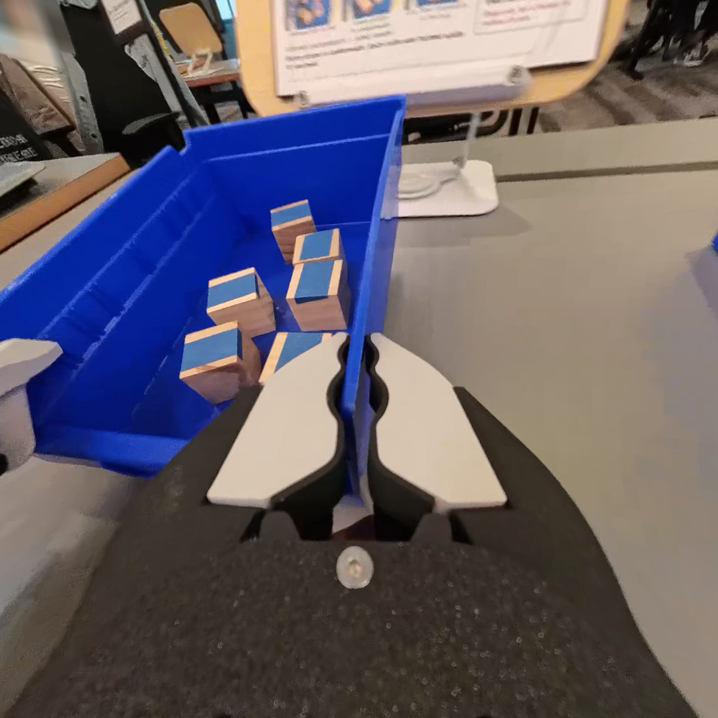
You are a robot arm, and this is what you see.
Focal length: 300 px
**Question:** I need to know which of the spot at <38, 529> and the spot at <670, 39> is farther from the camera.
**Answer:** the spot at <670, 39>

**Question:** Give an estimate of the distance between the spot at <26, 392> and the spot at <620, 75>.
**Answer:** approximately 4867 millimeters

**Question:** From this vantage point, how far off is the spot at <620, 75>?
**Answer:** approximately 2988 millimeters

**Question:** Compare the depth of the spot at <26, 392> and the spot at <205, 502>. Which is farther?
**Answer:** the spot at <26, 392>

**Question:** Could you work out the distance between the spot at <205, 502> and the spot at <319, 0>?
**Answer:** approximately 416 millimeters

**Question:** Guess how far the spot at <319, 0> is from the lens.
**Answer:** approximately 275 millimeters

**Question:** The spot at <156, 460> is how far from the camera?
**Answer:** approximately 142 millimeters

